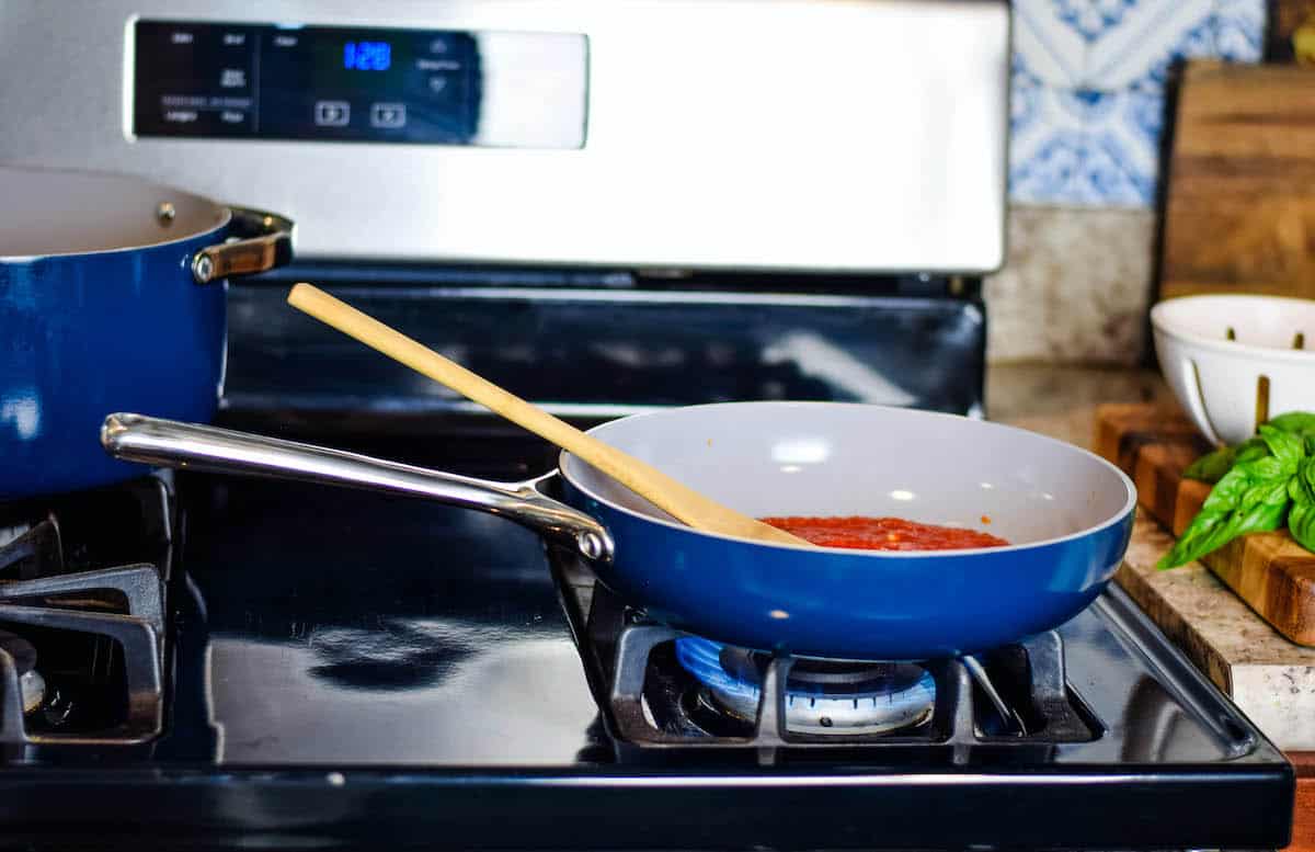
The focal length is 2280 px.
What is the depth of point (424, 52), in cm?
130.7
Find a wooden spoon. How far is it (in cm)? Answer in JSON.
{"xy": [540, 422], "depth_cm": 104.9}
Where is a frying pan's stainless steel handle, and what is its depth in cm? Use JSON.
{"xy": [344, 474], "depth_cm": 98.6}
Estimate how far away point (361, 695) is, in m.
0.996
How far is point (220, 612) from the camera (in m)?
1.081
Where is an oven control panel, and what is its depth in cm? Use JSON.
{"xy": [356, 83], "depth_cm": 130.8}
